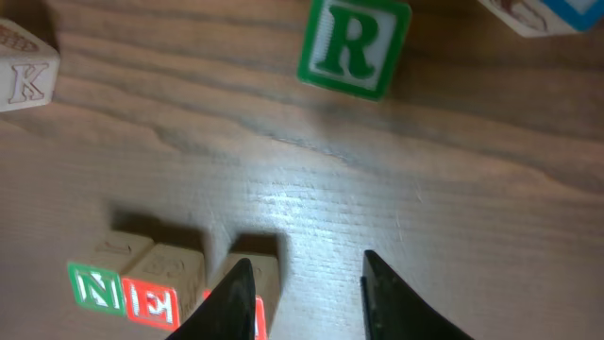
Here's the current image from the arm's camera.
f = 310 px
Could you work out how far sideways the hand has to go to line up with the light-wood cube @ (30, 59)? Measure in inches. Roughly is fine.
left 5 inches
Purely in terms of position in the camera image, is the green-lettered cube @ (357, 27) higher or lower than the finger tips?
higher
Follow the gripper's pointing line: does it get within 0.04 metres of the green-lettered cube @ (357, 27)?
no
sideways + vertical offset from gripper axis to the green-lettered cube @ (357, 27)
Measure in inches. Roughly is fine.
right 1 inch, then up 3 inches
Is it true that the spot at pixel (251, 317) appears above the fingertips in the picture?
no
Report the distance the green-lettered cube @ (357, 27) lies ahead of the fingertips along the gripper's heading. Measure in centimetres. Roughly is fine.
3 centimetres
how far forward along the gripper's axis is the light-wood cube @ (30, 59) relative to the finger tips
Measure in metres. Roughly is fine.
0.07 metres
